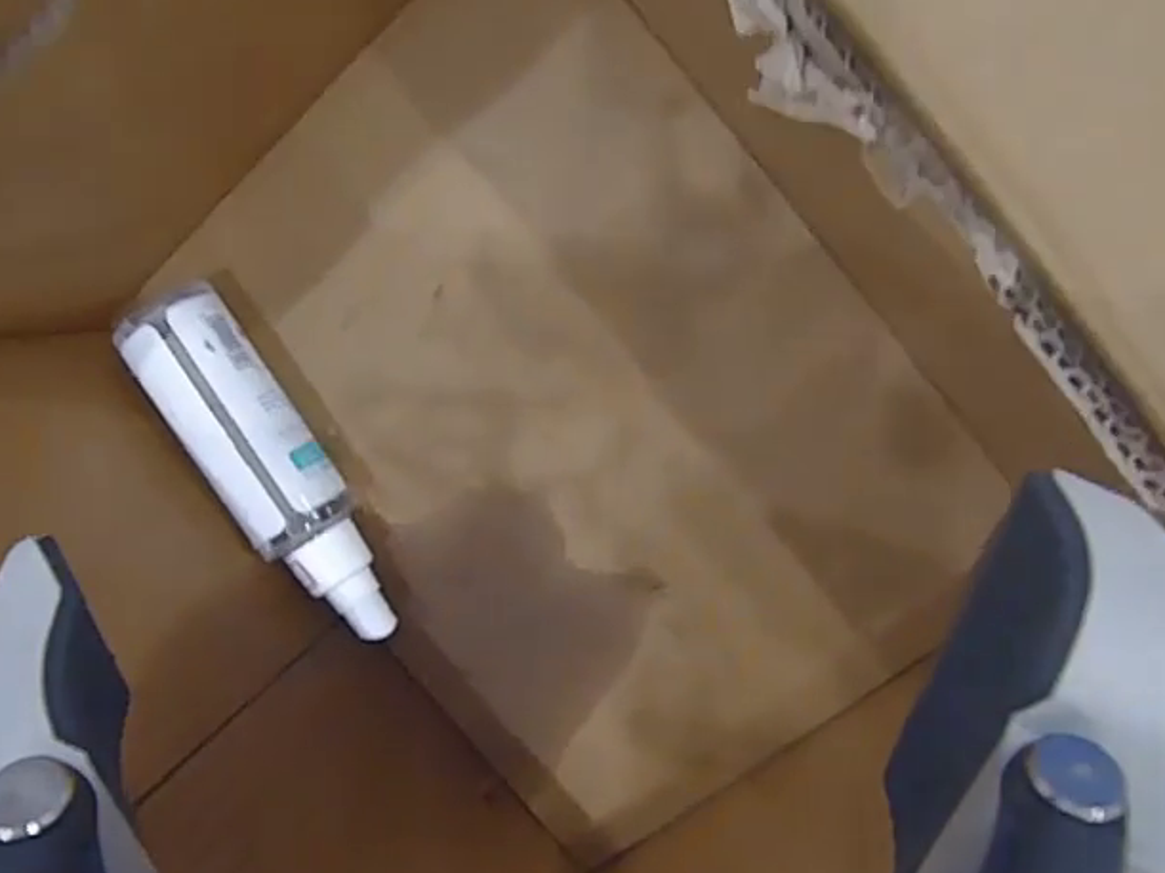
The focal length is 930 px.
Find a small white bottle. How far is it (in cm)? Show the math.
Pixel: (187, 347)
Edges: (156, 305), (383, 637)
Apparent size = √((383 − 156)² + (637 − 305)²) = 402 px
Real size ≈ 13.9 cm
Depth = focal length × real size ÷ apparent size = 930 × 13.9 ÷ 402 = 32.2 cm
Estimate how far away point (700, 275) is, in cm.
31.2
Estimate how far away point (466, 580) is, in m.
0.350
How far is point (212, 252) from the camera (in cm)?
33.5
